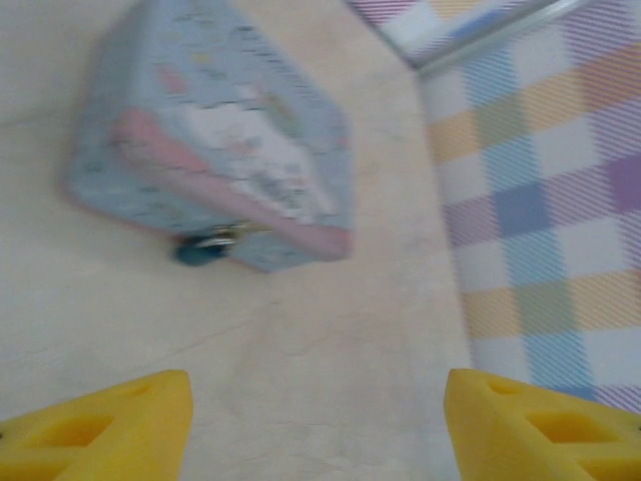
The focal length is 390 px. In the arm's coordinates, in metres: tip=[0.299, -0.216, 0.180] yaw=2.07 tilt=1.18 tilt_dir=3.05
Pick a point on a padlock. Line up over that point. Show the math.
Padlock: pixel (196, 252)
Spot straight below the gripper: (37, 405)
Offset right in the picture ≈ 0.058 m
Offset up in the picture ≈ 0.089 m
Picture right, in the arm's axes = (cos(yaw), sin(yaw)) = (cos(2.07), sin(2.07)) = (-0.479, 0.878)
Picture up, in the arm's axes = (-sin(yaw), cos(yaw)) = (-0.878, -0.479)
Move = offset right * picture right + offset up * picture up = 0.058 * (-0.479, 0.878) + 0.089 * (-0.878, -0.479) = (-0.106, 0.008) m
Goal = tip + move = (0.299, -0.216) + (-0.106, 0.008) = (0.193, -0.208) m
Length of the move = sqrt((-0.106)^2 + 0.008^2) = 0.106 m
Lined up before moving (within 0.02 m)? 0.106 >= 0.02, so no
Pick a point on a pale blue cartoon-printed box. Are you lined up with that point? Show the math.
Pale blue cartoon-printed box: pixel (209, 150)
Spot straight below the gripper: (37, 405)
Offset right in the picture ≈ 0.019 m
Offset up in the picture ≈ 0.117 m
Picture right, in the arm's axes = (cos(yaw), sin(yaw)) = (cos(2.07), sin(2.07)) = (-0.479, 0.878)
Picture up, in the arm's axes = (-sin(yaw), cos(yaw)) = (-0.878, -0.479)
Move = offset right * picture right + offset up * picture up = 0.019 * (-0.479, 0.878) + 0.117 * (-0.878, -0.479) = (-0.112, -0.039) m
Goal = tip + move = (0.299, -0.216) + (-0.112, -0.039) = (0.187, -0.255) m
Length of the move = sqrt((-0.112)^2 + (-0.039)^2) = 0.119 m
Lined up (within 0.02 m)? 0.119 >= 0.02, so no
